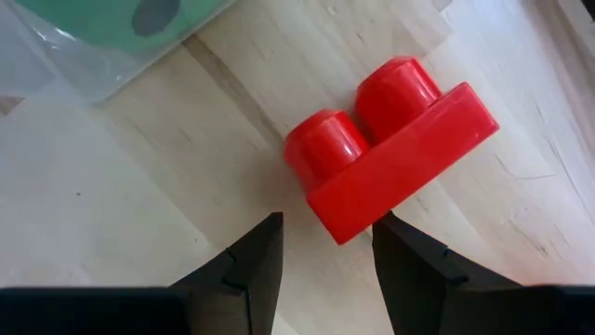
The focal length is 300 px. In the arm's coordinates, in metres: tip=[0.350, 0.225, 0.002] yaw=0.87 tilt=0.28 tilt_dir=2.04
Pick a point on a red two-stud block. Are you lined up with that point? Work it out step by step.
Red two-stud block: pixel (390, 140)
Going straight down, the gripper lands at: (327, 222)
Error right in the picture ~ 0.016 m
Error up in the picture ~ 0.029 m
Picture right, in the arm's axes = (cos(yaw), sin(yaw)) = (cos(0.87), sin(0.87)) = (0.645, 0.764)
Picture up, in the arm's axes = (-sin(yaw), cos(yaw)) = (-0.764, 0.645)
Move = error right * picture right + error up * picture up = 0.016 * (0.645, 0.764) + 0.029 * (-0.764, 0.645) = (-0.012, 0.031) m
New position = tip + move = (0.350, 0.225) + (-0.012, 0.031) = (0.338, 0.256) m
Length of the move = sqrt((-0.012)**2 + 0.031**2) = 0.033 m
Lined up (within 0.02 m)? 0.033 >= 0.02, so no
